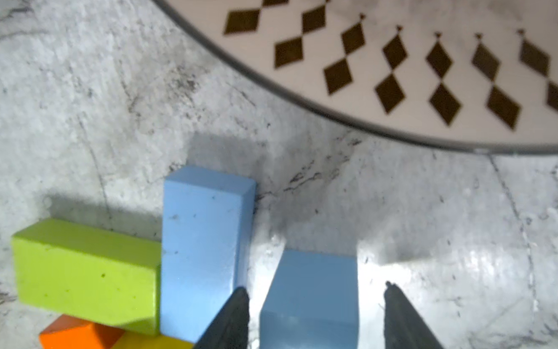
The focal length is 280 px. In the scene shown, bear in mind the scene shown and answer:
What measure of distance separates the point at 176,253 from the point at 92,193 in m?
0.05

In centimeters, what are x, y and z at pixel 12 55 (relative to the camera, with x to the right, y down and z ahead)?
(-10.3, -4.5, 12.2)

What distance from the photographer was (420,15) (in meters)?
0.07

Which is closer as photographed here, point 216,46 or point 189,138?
point 216,46

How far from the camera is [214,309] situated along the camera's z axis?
4.47 inches

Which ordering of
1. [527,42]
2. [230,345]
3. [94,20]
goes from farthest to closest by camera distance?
[94,20], [230,345], [527,42]

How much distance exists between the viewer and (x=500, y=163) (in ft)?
0.28

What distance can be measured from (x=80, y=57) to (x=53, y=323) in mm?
106

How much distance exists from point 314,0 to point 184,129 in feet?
0.23

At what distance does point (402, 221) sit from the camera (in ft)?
0.33

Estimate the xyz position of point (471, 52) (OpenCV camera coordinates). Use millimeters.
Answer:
(46, -27, 60)

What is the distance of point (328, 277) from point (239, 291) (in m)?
0.03

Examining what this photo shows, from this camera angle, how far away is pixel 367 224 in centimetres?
10.5

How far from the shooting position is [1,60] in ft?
0.41

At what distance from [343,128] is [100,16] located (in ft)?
0.32

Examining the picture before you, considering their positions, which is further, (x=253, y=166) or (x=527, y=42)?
(x=253, y=166)

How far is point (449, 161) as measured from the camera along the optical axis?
9.1 cm

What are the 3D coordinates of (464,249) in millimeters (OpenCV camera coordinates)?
(68, 26, 98)

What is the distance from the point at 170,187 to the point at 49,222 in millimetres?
68

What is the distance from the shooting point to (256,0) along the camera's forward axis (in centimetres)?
6.3

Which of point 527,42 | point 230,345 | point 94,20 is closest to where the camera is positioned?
point 527,42

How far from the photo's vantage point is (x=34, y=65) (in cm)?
12.1

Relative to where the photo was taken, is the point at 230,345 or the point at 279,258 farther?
the point at 279,258
